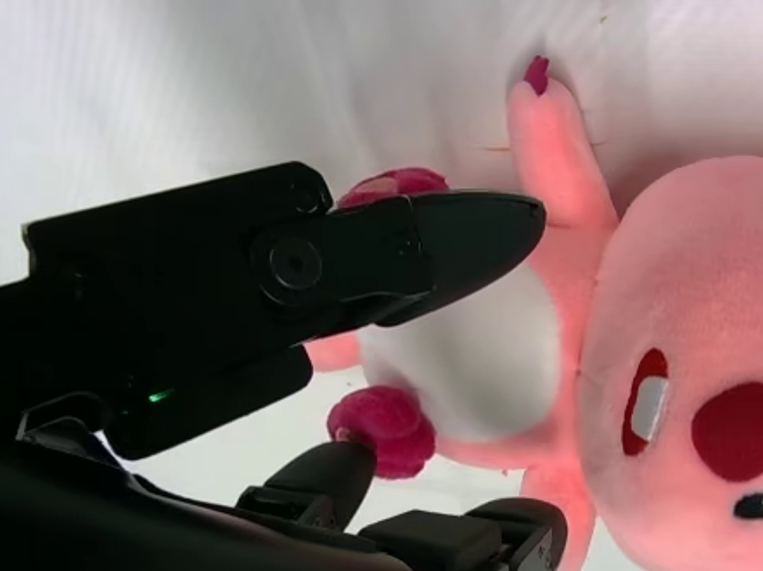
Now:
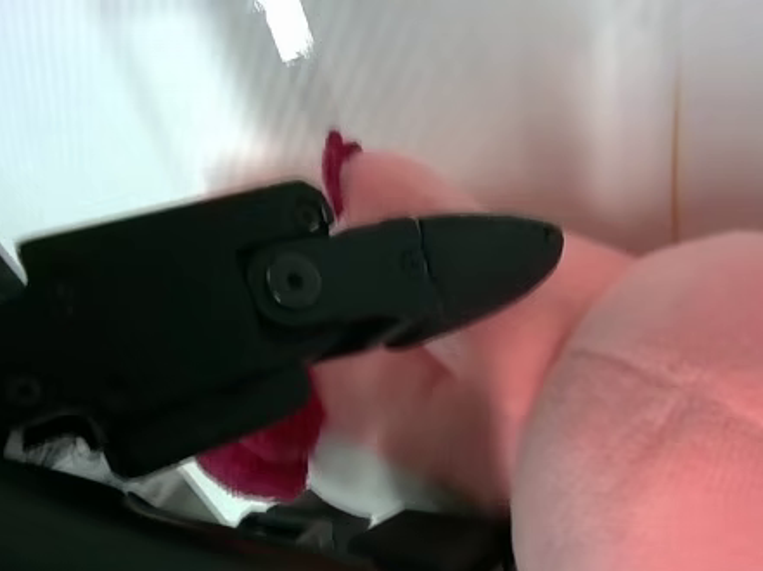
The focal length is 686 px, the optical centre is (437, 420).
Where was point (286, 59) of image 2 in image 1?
hidden
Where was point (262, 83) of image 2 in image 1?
hidden
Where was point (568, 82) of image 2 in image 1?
hidden
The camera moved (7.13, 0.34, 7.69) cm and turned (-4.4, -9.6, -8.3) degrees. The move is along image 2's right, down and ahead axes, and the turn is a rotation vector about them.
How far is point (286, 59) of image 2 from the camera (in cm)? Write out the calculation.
Same point in image 1: hidden, so can't triangulate
Depth ~ 17.7 cm
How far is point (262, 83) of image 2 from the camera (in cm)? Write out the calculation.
Same point in image 1: hidden, so can't triangulate
Depth ~ 18.8 cm
